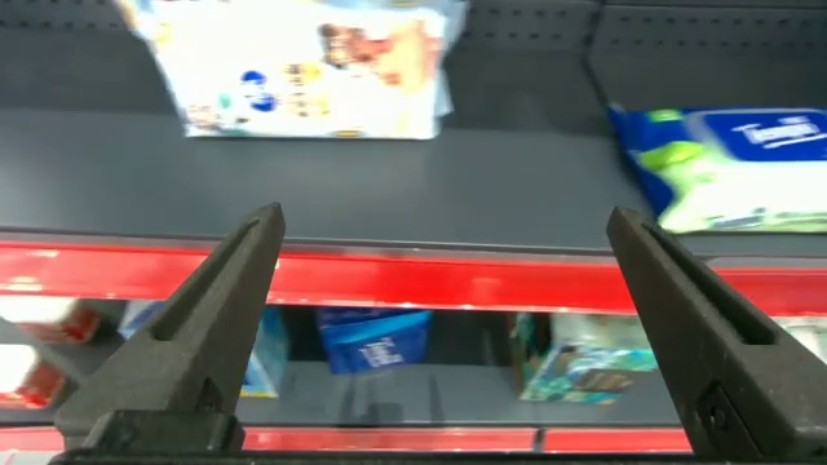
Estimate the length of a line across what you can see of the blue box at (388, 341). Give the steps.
Physical size ~ 14.9 cm
Edge pixels: (323, 341), (427, 341)
Size in the image = 427 - 323 = 104 px
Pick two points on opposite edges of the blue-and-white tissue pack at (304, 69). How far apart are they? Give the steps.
Physical size ~ 20.8 cm
Edge pixels: (160, 69), (441, 69)
Size in the image = 441 - 160 = 281 px
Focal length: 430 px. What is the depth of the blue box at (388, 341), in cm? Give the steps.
Distance = focal length * physical size / size in the image = 430 * 14.9 / 104 = 61.6 cm
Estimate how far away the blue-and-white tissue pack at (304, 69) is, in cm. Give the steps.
Distance = focal length * physical size / size in the image = 430 * 20.8 / 281 = 31.8 cm
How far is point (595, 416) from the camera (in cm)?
63.6
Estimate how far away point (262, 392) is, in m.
0.629
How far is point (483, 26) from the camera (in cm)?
47.5
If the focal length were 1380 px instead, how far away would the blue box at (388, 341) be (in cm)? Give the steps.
Distance = focal length * physical size / size in the image = 1380 * 14.9 / 104 = 197.7 cm
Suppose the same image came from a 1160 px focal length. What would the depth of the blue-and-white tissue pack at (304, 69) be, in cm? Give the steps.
Distance = focal length * physical size / size in the image = 1160 * 20.8 / 281 = 85.9 cm
